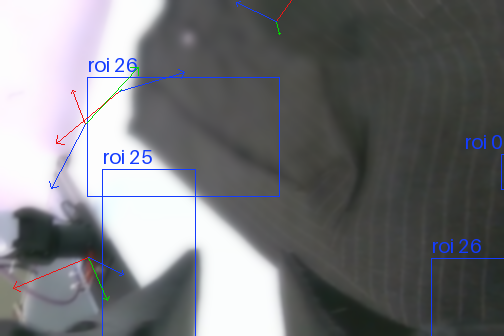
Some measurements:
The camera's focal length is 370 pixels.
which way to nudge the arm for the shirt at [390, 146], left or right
right
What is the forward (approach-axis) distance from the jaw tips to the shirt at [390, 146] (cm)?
12.7 cm
